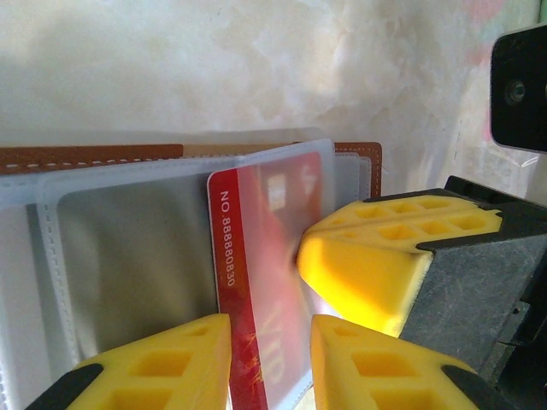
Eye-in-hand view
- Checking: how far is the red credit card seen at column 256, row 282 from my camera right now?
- 10.5 cm
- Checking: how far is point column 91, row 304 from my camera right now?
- 7.3 cm
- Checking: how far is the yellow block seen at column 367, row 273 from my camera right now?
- 9.9 cm
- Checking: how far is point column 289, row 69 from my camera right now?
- 11.6 cm
